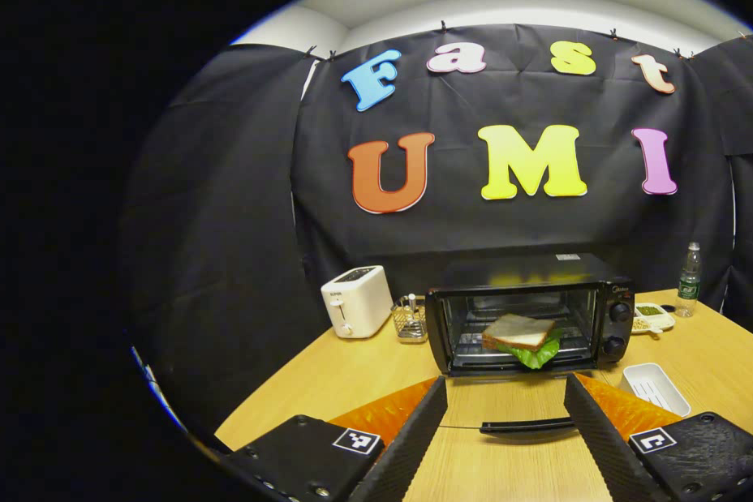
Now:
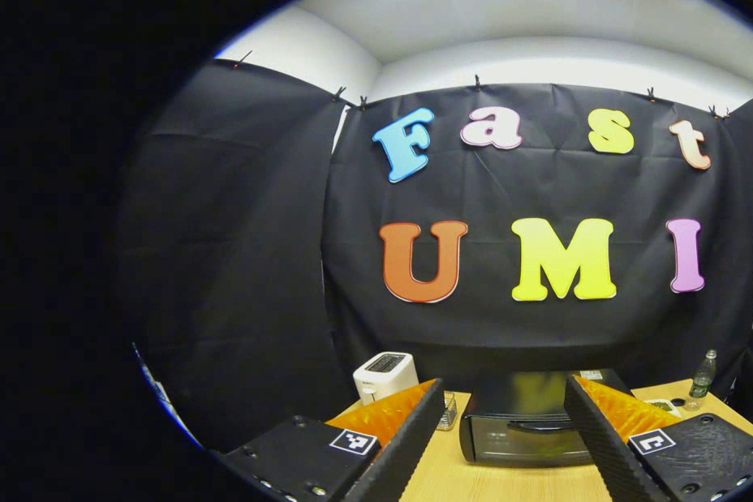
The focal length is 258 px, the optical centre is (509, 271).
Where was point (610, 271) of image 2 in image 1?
[579, 170]
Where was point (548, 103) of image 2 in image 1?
[511, 37]
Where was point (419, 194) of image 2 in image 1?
[386, 117]
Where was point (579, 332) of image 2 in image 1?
[554, 231]
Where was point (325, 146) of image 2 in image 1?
[295, 94]
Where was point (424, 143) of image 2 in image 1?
[391, 75]
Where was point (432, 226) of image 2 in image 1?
[399, 140]
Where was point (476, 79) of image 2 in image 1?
[442, 24]
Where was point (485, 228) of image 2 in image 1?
[452, 137]
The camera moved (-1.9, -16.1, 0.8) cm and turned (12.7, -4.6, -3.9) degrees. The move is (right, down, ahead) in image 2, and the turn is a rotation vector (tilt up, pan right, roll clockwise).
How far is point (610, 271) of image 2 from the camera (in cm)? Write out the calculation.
Match in image 1: (579, 170)
Lens distortion: too large to triangulate
Depth ≈ 74.7 cm
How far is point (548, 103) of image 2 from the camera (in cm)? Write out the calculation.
Match in image 1: (511, 37)
Lens distortion: too large to triangulate
Depth ≈ 75.6 cm
